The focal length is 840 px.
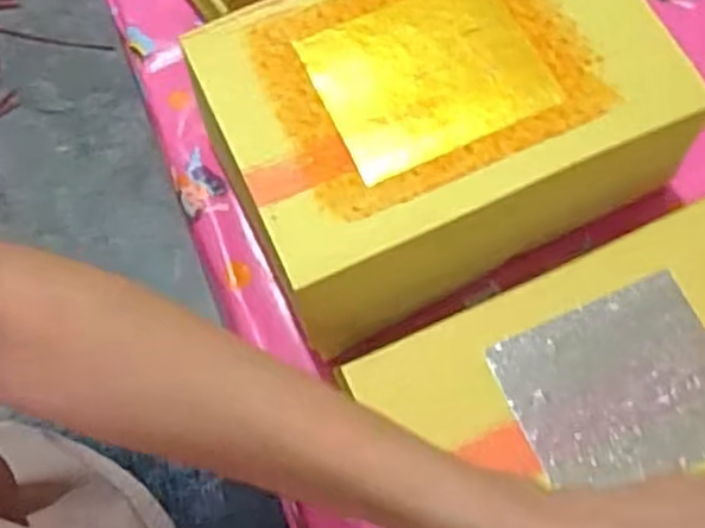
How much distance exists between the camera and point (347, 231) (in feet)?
1.264

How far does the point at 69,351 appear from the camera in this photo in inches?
12.37

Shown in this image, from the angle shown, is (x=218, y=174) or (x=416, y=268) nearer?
(x=416, y=268)

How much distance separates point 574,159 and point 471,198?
5.3cm

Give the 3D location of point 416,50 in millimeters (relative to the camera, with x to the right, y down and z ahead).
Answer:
(32, -107, 419)

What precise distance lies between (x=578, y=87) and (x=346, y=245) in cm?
14.2

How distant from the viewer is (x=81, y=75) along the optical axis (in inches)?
55.53

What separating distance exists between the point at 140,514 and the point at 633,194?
360mm

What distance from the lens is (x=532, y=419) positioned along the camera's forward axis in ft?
1.346

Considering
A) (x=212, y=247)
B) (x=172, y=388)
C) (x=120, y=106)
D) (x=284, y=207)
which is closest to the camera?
(x=172, y=388)

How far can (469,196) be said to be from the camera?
38.9cm

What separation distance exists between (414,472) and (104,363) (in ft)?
0.396

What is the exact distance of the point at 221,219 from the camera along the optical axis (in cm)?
49.2

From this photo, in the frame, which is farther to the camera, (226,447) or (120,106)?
(120,106)

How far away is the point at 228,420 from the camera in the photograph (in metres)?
0.311

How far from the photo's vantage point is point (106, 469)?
1.819ft

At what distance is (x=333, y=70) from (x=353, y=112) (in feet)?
0.085

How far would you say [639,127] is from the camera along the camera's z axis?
397 millimetres

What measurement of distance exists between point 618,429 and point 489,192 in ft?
0.434

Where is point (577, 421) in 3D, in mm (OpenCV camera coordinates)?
(109, 76, 409)

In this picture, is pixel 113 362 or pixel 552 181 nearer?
pixel 113 362

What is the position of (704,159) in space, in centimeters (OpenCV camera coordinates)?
(21.2, -6.3, 49.9)

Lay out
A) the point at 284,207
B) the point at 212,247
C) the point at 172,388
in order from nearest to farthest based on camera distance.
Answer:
1. the point at 172,388
2. the point at 284,207
3. the point at 212,247
